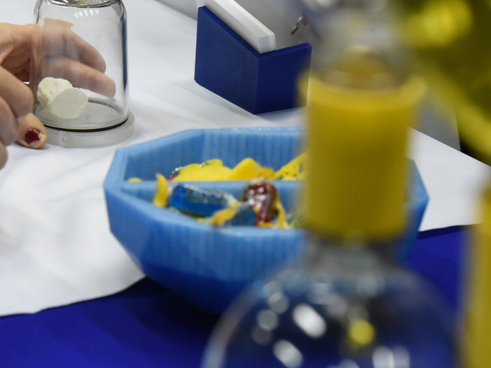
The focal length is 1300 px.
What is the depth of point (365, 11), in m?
0.505
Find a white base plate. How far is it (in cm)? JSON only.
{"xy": [91, 136], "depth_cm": 93.4}
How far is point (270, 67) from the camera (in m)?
0.978
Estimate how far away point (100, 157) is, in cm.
92.0
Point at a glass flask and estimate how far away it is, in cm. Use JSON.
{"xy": [80, 68], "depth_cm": 97.8}
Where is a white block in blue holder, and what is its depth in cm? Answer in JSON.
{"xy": [234, 16], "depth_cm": 98.1}
